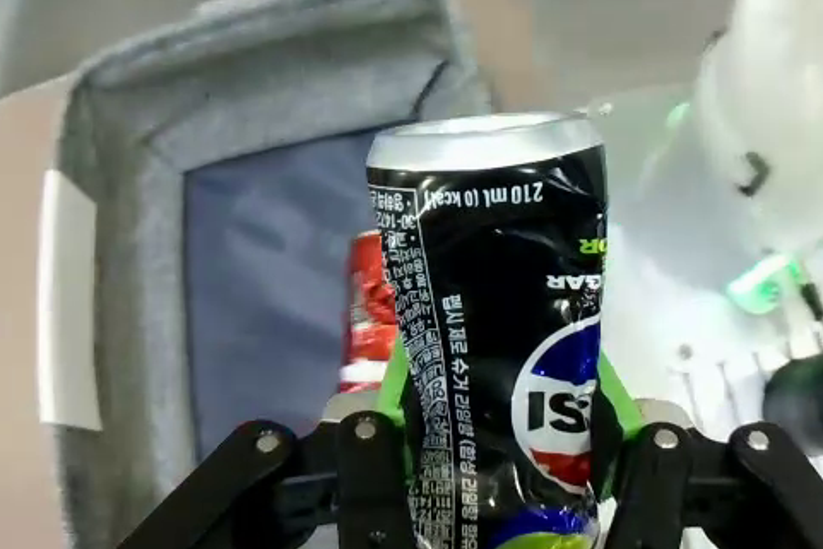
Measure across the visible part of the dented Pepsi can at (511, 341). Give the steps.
Physical size ≈ 4.0 cm
Edges: (404, 350), (600, 335)
Size in the image = √((600 − 404)² + (350 − 335)²) = 197 px
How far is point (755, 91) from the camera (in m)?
0.28
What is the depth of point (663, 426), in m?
0.11
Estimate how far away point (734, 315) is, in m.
0.45
